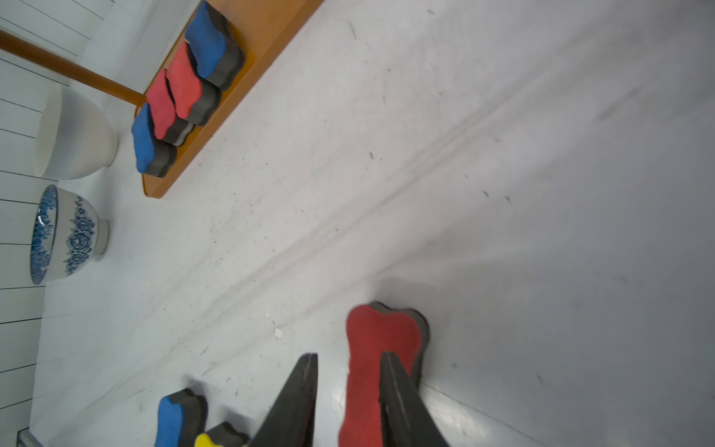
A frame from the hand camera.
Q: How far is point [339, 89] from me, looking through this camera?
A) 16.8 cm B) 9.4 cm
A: A
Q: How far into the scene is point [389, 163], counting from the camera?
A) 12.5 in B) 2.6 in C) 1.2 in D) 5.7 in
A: D
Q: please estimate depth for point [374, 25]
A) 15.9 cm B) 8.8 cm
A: A
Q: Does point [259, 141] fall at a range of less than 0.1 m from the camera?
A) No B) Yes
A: A
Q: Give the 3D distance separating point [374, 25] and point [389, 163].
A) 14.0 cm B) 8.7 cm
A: B
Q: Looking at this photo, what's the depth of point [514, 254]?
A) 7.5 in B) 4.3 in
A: B
